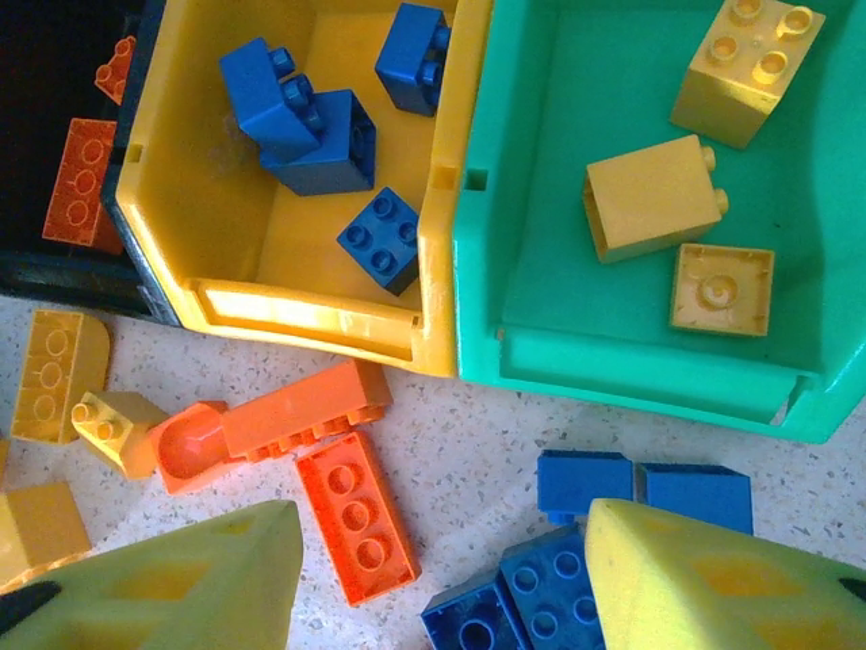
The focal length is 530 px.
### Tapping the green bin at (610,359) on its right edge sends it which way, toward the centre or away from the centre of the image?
toward the centre

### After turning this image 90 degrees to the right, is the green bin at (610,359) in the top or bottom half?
bottom

